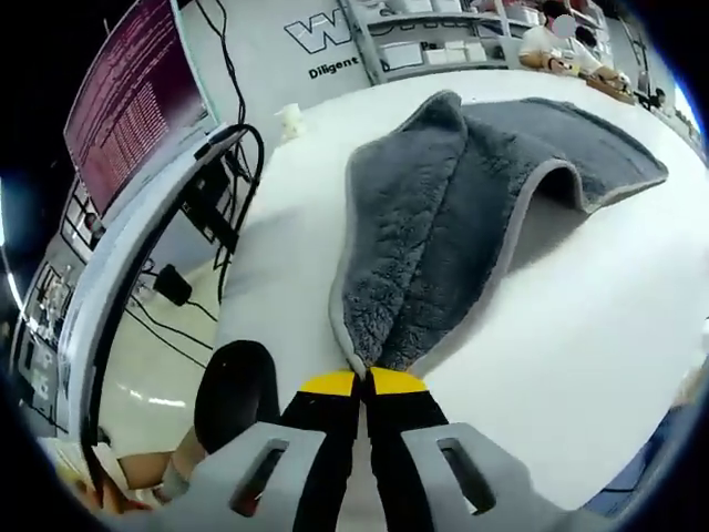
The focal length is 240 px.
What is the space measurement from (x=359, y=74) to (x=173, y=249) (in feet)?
8.326

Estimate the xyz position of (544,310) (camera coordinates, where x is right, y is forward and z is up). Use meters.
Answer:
(0.116, 0.111, -0.029)

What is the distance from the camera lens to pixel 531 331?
108 millimetres

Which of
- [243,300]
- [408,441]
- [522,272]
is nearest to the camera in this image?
[408,441]

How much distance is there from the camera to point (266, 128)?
7.012 ft

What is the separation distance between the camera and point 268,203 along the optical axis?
31.5cm

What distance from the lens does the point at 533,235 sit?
5.75 inches

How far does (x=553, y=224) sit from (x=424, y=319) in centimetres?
14.2

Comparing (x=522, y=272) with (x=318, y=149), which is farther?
(x=318, y=149)

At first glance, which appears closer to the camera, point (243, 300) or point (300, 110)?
point (243, 300)

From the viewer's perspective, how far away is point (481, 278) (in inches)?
4.91

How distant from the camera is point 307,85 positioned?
192.3 cm

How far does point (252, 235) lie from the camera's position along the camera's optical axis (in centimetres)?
27.1

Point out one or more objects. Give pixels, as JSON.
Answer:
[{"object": "white table", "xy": [598, 310]}, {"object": "grey towel", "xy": [465, 211]}]

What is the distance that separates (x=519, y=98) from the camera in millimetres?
359

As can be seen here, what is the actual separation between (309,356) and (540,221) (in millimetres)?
209

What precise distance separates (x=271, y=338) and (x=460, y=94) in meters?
0.641

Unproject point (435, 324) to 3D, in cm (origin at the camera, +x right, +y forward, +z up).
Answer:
(4.3, 12.3, -3.3)
